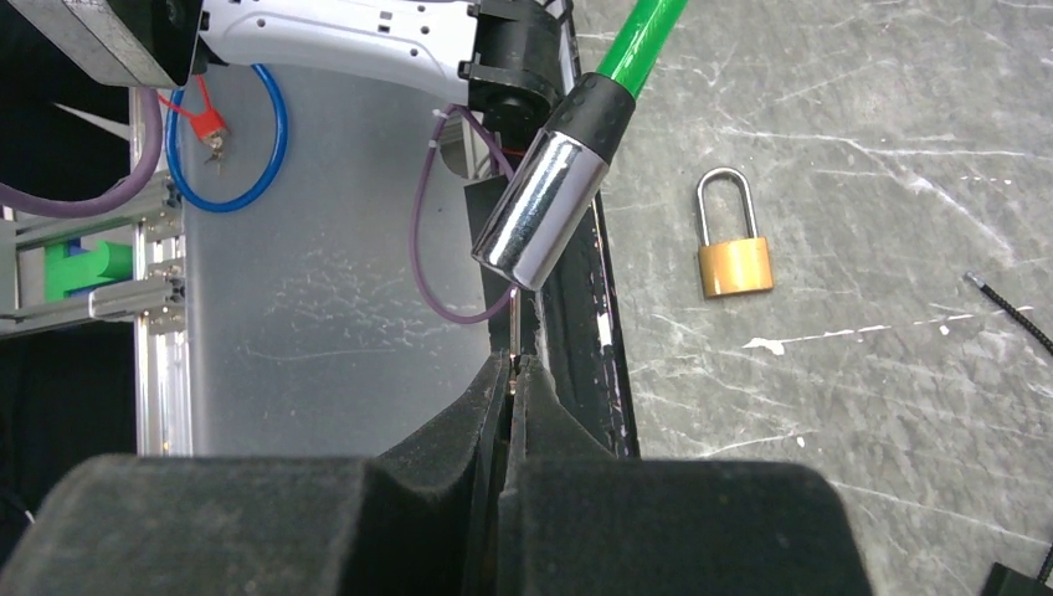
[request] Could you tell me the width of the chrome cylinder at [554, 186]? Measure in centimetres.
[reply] 2.1 cm
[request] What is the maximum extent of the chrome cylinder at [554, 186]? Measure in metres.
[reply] 0.039 m
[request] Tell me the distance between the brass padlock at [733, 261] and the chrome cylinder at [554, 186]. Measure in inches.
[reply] 14.3 in
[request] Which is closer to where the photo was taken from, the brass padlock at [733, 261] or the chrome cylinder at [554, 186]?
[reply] The chrome cylinder
